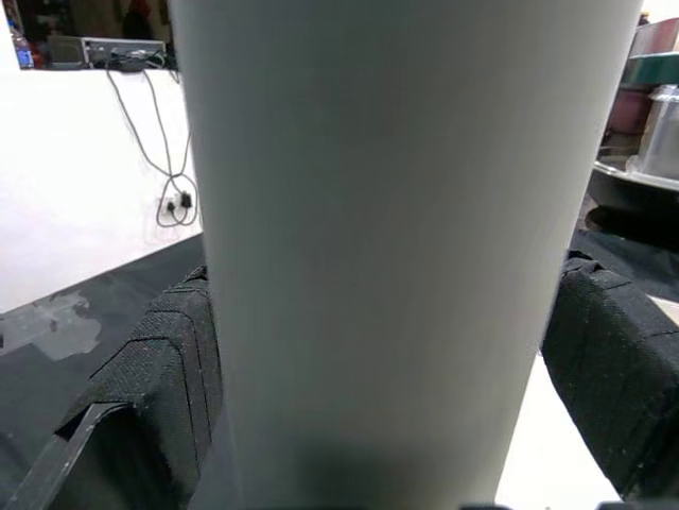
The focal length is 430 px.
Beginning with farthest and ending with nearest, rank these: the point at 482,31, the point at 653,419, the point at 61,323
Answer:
the point at 61,323 > the point at 653,419 > the point at 482,31

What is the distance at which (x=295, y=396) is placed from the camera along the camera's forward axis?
0.225ft

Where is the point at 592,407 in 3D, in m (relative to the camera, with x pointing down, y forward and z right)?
(0.028, 0.076, 0.045)

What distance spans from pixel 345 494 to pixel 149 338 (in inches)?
1.57

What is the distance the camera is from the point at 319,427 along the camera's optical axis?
0.066 meters

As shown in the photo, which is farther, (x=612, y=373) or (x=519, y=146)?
(x=612, y=373)

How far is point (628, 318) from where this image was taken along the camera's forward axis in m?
0.069

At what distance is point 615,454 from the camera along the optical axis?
0.070 m

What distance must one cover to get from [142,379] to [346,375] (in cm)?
3.0

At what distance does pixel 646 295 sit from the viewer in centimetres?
7.5

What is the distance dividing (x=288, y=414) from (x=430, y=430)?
0.024 m

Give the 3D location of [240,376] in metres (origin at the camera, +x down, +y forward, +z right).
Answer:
(0.022, 0.074, -0.017)

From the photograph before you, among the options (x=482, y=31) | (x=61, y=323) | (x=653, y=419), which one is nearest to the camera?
(x=482, y=31)

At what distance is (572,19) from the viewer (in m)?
0.043

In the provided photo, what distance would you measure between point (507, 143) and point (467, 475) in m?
0.055

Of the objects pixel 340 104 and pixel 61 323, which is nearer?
pixel 340 104

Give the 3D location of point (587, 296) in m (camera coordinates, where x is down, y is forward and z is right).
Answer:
(0.008, 0.077, 0.045)

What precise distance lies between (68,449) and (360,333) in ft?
0.133

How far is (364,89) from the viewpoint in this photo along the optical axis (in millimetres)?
51

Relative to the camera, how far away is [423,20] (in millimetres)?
47

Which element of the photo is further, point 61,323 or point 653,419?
point 61,323

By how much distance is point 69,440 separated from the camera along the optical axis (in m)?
0.056
